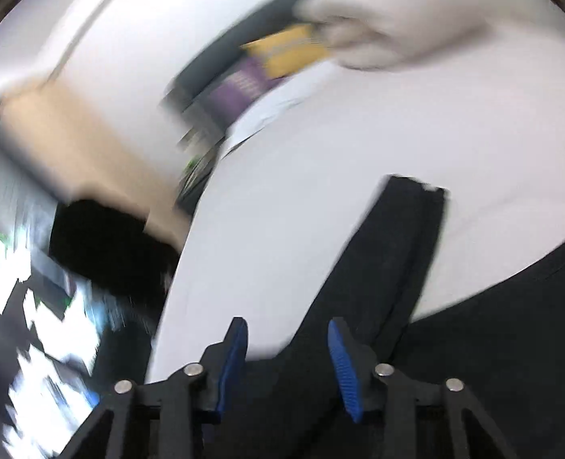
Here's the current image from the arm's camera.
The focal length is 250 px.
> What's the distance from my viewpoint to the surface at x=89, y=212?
3.5 ft
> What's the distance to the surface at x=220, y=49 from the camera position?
4.2 ft
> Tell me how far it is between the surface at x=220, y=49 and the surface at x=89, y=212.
4.2 ft
